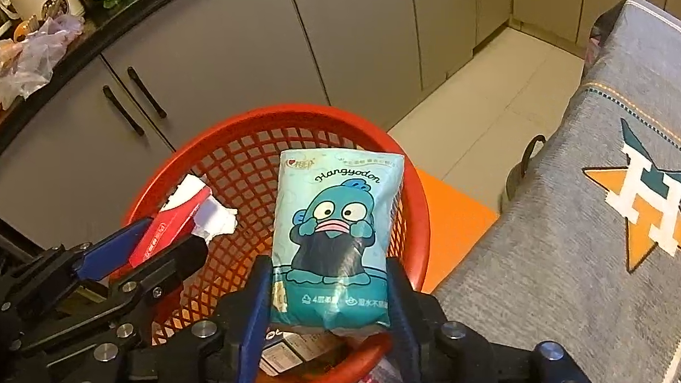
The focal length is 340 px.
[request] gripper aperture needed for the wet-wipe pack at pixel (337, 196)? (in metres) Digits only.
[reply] 0.040
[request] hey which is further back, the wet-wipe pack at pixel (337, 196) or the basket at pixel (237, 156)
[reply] basket
